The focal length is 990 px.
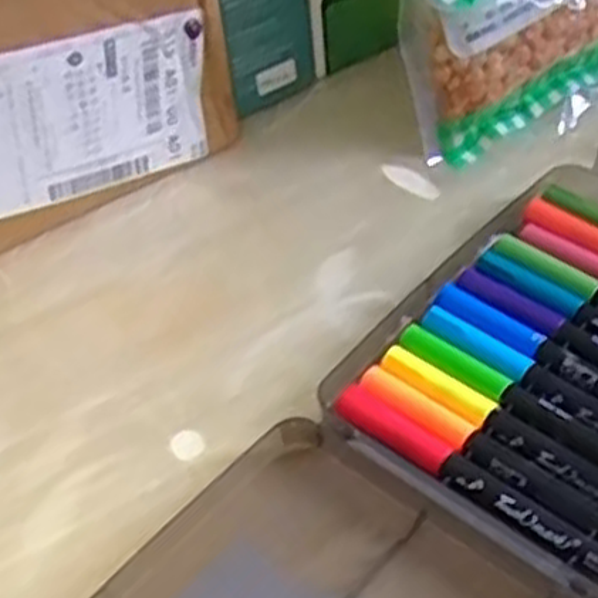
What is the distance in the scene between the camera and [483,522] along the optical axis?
337 mm

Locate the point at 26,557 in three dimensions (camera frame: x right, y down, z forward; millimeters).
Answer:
(-99, 94, 362)

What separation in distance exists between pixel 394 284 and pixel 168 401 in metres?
0.109

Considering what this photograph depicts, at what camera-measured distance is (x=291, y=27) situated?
1.678 ft

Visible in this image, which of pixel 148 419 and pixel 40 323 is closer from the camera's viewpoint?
pixel 148 419

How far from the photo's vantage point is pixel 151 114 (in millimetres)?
474

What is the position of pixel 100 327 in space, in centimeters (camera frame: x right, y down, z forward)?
(-8.4, 1.3, 43.7)

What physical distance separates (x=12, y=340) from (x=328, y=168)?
170 mm

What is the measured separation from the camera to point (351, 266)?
44.7cm

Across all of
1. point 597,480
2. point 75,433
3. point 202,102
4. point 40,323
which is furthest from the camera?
point 202,102

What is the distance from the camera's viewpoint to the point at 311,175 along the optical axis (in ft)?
1.621

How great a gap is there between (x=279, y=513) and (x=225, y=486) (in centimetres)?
2.3

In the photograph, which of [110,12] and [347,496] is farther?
[110,12]

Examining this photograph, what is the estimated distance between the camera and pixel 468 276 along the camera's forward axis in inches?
16.48

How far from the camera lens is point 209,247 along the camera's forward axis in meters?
0.466

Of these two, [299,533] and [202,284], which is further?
[202,284]

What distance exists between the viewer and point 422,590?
1.104 feet

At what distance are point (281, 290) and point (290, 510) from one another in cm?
11.5

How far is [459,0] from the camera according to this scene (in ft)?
1.464

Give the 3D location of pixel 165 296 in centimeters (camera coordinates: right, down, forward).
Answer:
(-5.8, 0.0, 44.7)

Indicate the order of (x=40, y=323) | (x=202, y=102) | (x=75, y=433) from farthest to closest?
(x=202, y=102) → (x=40, y=323) → (x=75, y=433)

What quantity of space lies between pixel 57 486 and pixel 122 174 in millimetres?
163

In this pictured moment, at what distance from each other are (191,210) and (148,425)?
12.7cm
